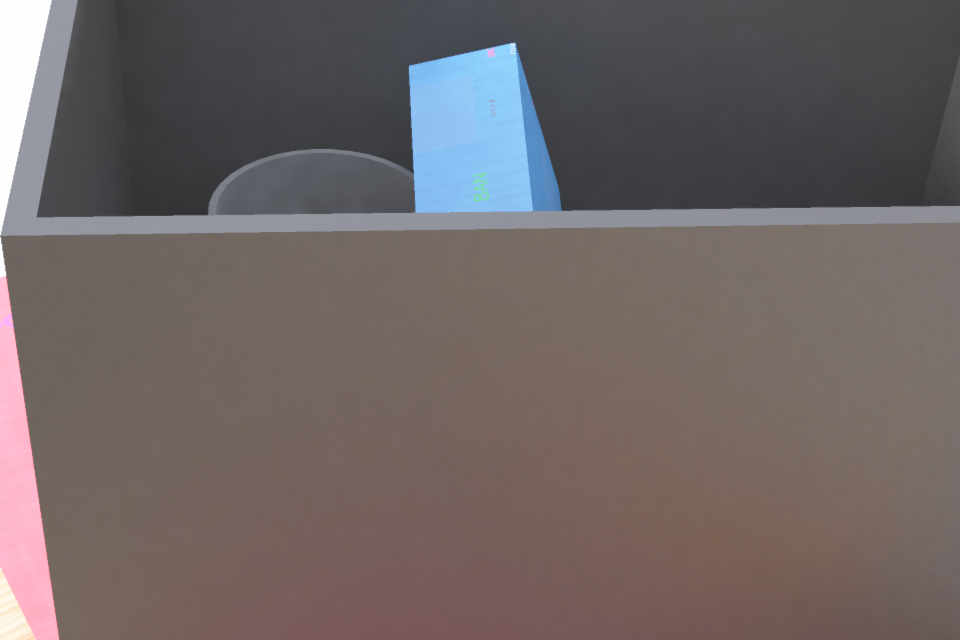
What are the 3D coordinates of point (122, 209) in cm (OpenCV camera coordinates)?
(-14.7, -4.6, 67.7)

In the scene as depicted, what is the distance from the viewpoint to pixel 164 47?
2.231 feet

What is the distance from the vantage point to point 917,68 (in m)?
0.72

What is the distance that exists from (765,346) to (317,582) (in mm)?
160

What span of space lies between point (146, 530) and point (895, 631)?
0.26 meters

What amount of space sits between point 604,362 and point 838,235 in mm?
76

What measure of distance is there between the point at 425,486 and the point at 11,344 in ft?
1.03

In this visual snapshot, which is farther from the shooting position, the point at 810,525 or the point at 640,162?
the point at 640,162

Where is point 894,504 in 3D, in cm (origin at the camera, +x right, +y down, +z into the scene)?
(13.4, 5.9, 52.9)

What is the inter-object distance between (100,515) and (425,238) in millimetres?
137

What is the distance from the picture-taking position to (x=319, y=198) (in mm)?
689

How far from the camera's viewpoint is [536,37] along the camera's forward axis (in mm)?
696

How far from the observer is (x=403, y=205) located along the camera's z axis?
26.62 inches

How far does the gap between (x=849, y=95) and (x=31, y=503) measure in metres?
0.39

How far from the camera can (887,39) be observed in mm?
715

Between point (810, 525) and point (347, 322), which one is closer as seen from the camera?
point (347, 322)

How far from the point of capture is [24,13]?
2774 millimetres

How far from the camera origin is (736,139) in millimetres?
738

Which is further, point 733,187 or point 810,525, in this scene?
point 733,187

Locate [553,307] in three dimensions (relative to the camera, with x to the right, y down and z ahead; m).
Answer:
(0.021, -0.004, 0.465)

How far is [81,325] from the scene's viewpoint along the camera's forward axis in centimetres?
45.1

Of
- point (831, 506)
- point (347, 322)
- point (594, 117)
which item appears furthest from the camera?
point (594, 117)

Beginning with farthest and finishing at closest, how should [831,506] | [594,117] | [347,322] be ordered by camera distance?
[594,117] > [831,506] > [347,322]
